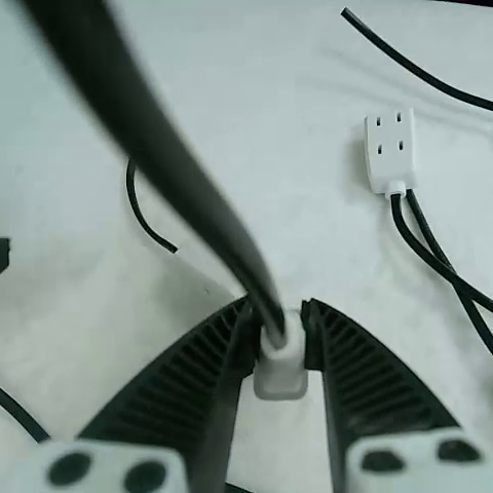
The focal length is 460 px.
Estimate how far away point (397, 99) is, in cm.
31.1
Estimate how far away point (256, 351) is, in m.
0.127
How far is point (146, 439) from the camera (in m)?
0.080
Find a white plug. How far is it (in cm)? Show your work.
Pixel: (389, 130)
Edges: (366, 152), (414, 152)
Size in the image = 414 - 366 = 48 px
Actual size: about 2.6 cm
Depth = focal length * actual size / size in the image = 460 * 2.6 / 48 = 24.9 cm
